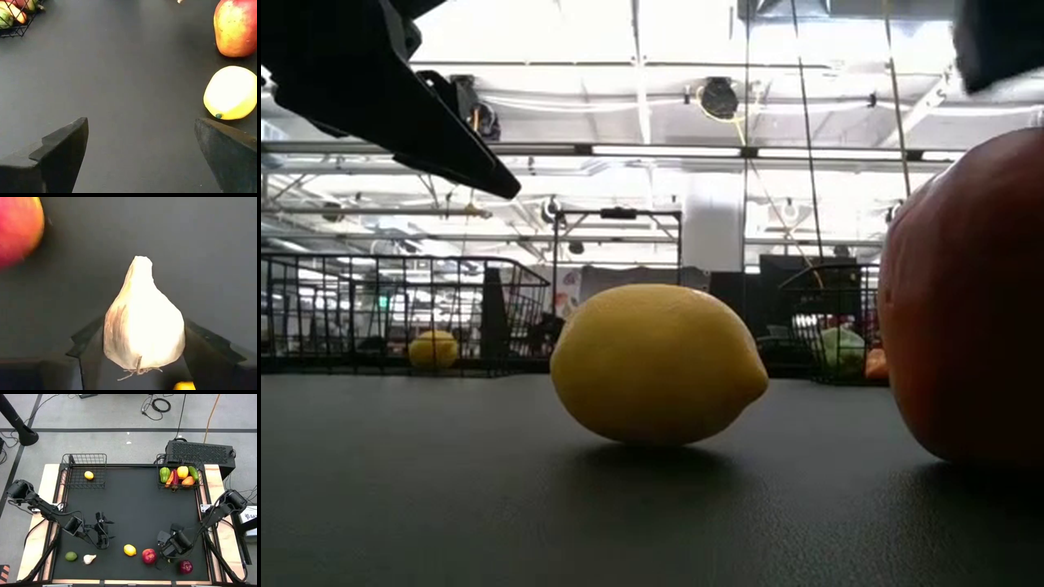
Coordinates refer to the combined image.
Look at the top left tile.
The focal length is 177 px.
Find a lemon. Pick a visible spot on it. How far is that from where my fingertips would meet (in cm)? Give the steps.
Where the fingertips would meet: at (141, 127), depth: about 11.0 cm
Lemon: at (232, 92), depth: about 18.5 cm
Forward = object depth - fingertip depth = 18.5 - 11.0 = 7.5 cm
Right of the fingertips: about 10.4 cm
Down from the fingertips: about -2.4 cm
Straight-line distance = sqrt(forward^2 + right^2 + down^2) = sqrt(7.5^2 + 10.4^2 + (-2.4)^2) = 13.0 cm
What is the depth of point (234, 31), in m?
0.216
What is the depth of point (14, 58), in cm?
36.0
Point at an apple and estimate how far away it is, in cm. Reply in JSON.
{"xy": [248, 24], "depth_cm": 20.4}
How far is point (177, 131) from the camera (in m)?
0.218
